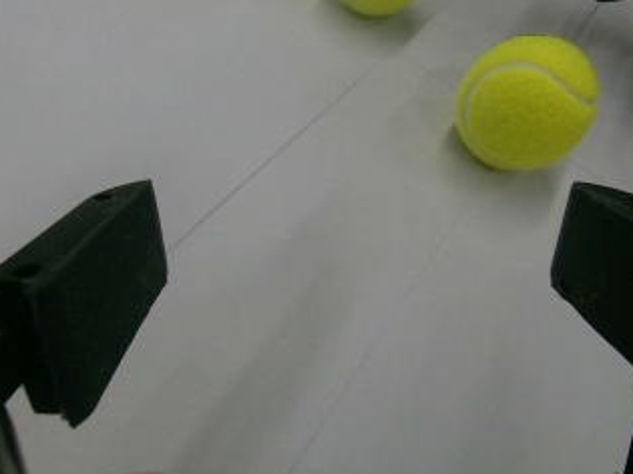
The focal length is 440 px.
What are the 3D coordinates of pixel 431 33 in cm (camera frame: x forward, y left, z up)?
(29.7, -7.9, 14.0)

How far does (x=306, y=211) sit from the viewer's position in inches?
8.10

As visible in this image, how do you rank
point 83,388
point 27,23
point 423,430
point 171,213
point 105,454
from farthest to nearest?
point 27,23 → point 171,213 → point 423,430 → point 105,454 → point 83,388

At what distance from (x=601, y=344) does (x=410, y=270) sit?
9.5 cm

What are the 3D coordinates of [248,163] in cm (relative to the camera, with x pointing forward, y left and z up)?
(21.4, 3.3, 3.6)

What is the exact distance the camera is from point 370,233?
0.675 feet

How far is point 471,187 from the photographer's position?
23.1 centimetres

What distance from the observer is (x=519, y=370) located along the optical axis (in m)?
0.183

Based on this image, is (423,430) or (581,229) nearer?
(581,229)

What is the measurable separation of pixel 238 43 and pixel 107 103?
84 mm

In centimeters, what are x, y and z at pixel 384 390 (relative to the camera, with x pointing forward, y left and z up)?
(17.0, -2.7, -6.0)

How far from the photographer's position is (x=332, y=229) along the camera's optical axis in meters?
0.203

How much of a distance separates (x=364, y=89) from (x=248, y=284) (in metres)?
0.141

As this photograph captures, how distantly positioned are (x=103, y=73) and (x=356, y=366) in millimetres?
193

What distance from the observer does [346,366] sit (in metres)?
0.172

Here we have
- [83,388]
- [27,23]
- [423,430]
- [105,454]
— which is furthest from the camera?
[27,23]

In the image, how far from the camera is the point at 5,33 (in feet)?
0.755

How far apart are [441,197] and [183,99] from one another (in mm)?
143

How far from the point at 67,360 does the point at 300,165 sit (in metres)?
0.166

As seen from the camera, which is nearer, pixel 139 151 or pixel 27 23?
pixel 139 151

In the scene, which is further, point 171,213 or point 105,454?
point 171,213

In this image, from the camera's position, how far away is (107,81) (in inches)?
8.86

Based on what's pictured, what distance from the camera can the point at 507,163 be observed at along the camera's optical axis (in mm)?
218
